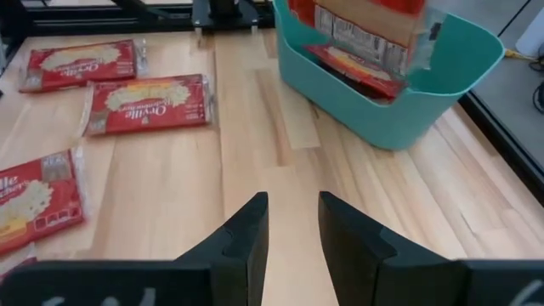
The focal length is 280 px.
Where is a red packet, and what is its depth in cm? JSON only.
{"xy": [148, 104], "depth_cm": 38.5}
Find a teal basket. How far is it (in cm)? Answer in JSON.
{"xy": [389, 126], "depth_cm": 34.2}
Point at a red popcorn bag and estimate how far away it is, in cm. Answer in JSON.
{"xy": [61, 68], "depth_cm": 42.3}
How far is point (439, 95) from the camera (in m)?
0.286
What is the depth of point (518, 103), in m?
1.677
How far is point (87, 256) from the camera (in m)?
0.275
